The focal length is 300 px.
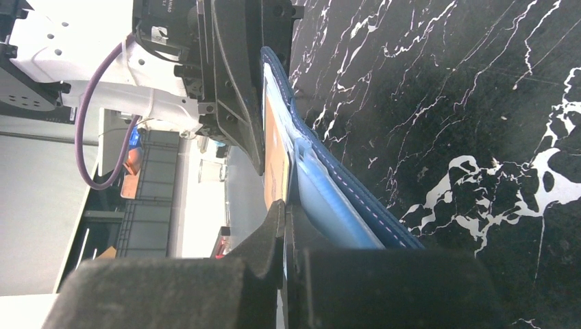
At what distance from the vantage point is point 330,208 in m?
0.105

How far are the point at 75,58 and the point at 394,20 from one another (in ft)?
1.099

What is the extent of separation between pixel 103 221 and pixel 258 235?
2.997m

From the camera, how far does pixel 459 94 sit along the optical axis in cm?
20.0

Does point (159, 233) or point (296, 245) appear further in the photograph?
point (159, 233)

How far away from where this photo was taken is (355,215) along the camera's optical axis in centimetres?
9.8

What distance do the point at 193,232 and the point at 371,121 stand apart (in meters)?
2.333

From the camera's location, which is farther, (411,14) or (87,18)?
(87,18)

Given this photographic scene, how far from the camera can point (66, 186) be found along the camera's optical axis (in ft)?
8.526

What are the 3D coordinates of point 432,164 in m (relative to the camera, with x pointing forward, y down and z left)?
(0.216, -0.002, -0.103)

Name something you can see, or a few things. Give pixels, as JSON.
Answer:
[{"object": "orange-tan card", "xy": [275, 151]}]

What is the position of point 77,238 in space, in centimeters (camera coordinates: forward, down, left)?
(242.7, 58.3, 176.7)

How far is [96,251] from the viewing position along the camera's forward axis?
2.421 m

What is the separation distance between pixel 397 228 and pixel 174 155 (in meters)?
2.951

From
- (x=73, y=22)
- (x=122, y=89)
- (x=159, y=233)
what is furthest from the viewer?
(x=159, y=233)

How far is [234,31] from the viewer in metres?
0.201

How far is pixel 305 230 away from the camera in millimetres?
100

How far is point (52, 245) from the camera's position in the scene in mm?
2313
